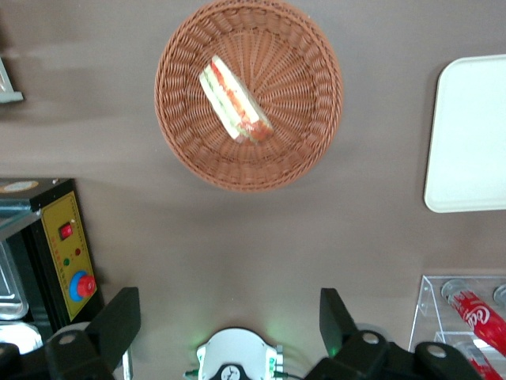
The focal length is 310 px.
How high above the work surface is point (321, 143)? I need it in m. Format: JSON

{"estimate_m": 0.056}

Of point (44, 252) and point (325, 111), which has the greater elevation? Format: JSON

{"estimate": "point (44, 252)"}

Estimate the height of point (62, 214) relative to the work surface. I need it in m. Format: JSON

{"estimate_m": 0.060}

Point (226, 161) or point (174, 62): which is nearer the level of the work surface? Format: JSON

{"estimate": "point (226, 161)"}

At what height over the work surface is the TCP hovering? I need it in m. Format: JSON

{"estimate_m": 0.416}

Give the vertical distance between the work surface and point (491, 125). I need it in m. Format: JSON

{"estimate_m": 0.000}

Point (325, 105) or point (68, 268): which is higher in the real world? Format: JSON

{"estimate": "point (68, 268)"}

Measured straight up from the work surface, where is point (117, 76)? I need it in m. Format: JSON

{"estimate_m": 0.000}

